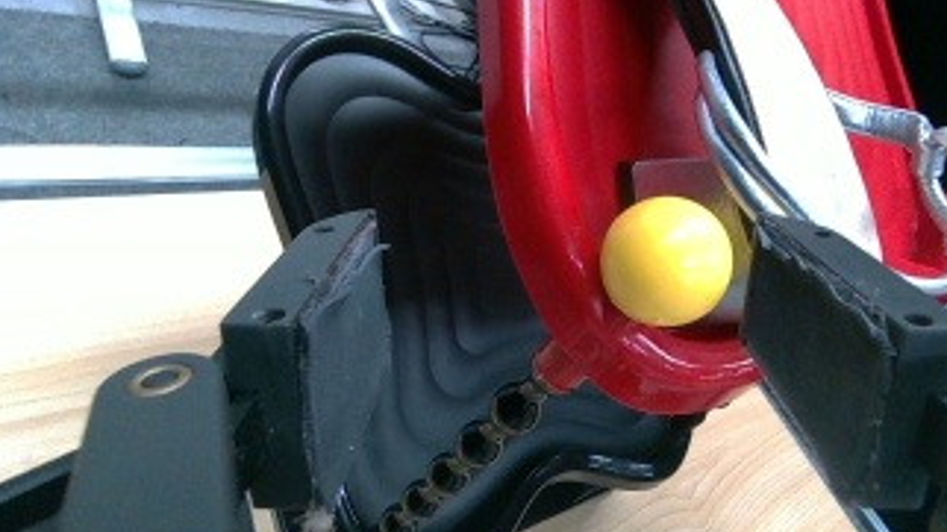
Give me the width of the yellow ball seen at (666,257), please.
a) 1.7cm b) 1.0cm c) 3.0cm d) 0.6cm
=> c
